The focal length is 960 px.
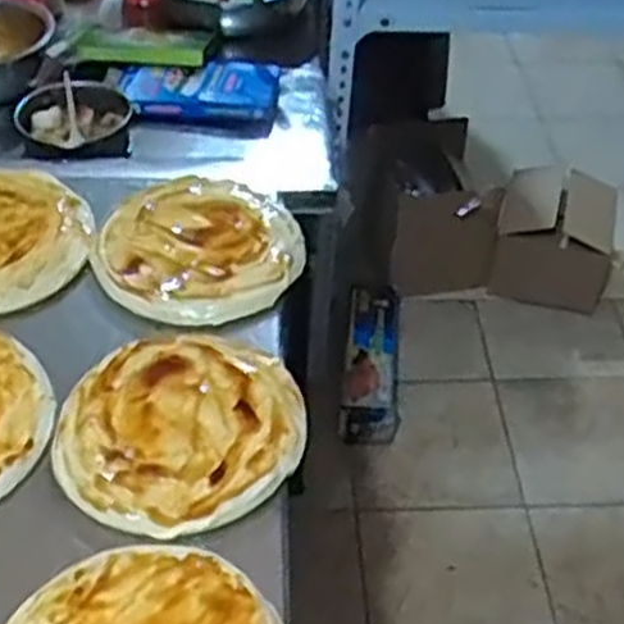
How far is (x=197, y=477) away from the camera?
0.746 meters

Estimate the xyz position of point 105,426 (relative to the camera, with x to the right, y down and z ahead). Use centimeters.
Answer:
(-16.8, 9.3, 77.5)

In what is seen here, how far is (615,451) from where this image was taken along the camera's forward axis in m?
1.767

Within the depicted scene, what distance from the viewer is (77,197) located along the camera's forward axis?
0.986 metres

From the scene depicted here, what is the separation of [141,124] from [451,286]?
94.8 cm

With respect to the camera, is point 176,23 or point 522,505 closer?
point 176,23

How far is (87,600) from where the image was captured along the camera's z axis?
2.165 feet

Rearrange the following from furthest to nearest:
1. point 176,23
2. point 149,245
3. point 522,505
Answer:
point 522,505, point 176,23, point 149,245

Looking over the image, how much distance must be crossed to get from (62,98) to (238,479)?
663 millimetres

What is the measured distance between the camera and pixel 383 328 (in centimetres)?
190.5

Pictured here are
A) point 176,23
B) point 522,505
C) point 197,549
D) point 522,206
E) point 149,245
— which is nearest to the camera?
point 197,549

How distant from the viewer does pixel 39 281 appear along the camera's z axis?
2.957 feet

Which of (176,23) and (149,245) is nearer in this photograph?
(149,245)

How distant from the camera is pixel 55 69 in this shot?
51.66 inches

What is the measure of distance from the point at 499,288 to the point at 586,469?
0.447m

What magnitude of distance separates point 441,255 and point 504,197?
171 mm

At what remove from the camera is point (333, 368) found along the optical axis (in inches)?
68.21

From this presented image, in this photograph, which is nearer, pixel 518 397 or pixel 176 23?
pixel 176 23

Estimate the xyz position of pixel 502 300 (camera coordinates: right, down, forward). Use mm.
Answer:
(401, -24, 2013)

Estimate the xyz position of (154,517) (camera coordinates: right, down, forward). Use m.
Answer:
(-0.119, 0.154, 0.716)

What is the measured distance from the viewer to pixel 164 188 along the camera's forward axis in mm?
1002

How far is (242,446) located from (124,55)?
0.748 m

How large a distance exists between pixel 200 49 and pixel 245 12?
0.121 meters
